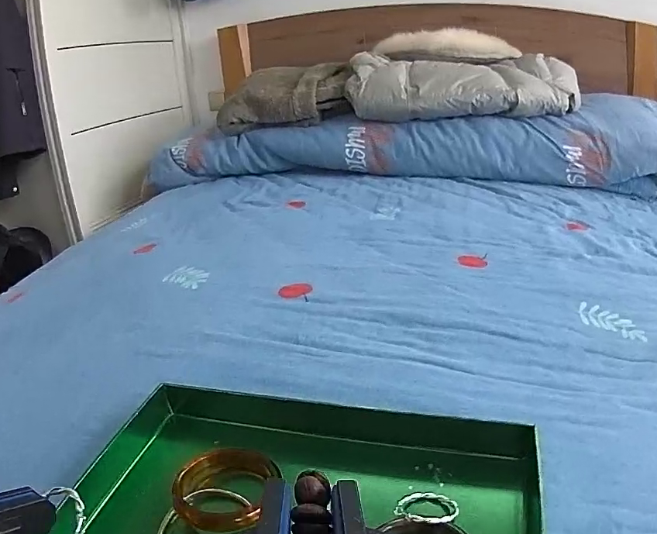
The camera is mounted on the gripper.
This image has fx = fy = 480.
Input: how much deeper in the frame is pixel (208, 177) than pixel (321, 366)
[A] 1411 mm
[B] 898 mm
Output: B
Input: how much deeper in the frame is pixel (27, 221) than pixel (46, 428)
[A] 1067 mm
[B] 544 mm
Output: A
Input: Figure out whether pixel (452, 504) or pixel (638, 116) is nearer the camera.
[A] pixel (452, 504)
[B] pixel (638, 116)
Output: A
Input: What's the distance to pixel (188, 211) from the camera position?
[A] 250 mm
[B] 1038 mm
[C] 510 mm
[D] 2116 mm
Output: B
Input: Judging from the image, how far is pixel (27, 221) from pixel (321, 366)?
[A] 1475 mm
[B] 711 mm
[C] 3061 mm
[D] 343 mm
Output: A
